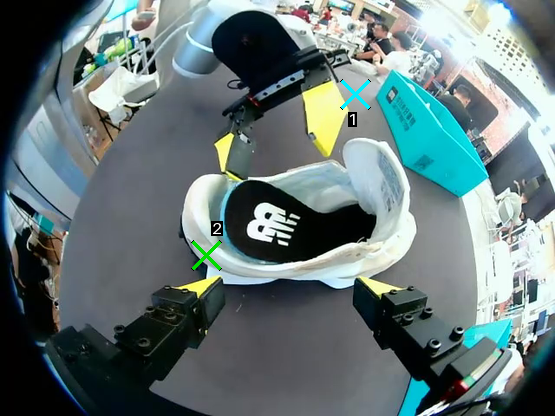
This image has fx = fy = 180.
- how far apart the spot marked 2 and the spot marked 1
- 61.7 cm.
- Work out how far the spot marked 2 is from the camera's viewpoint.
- 11.3 cm.
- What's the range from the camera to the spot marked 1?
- 47.6 cm.
